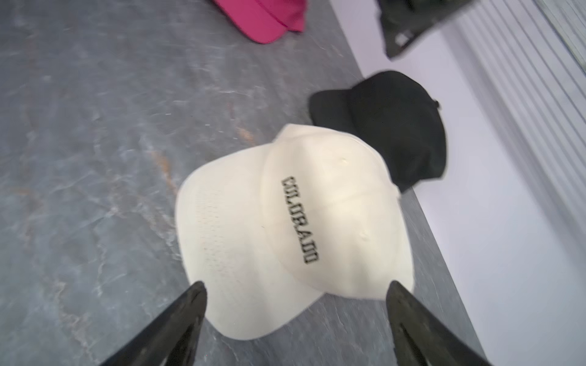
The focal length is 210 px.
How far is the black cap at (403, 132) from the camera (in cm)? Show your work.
Physical size: about 20.4 cm
Endpoints: (347, 89), (445, 164)
Size in the image = sqrt((445 - 347)^2 + (164 - 89)^2) = 123 px
Distance from the camera = focal length * physical size / size in the image = 210 * 20.4 / 123 = 34.8 cm
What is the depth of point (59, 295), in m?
0.141
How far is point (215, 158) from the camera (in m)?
0.237
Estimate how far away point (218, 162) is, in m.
0.226
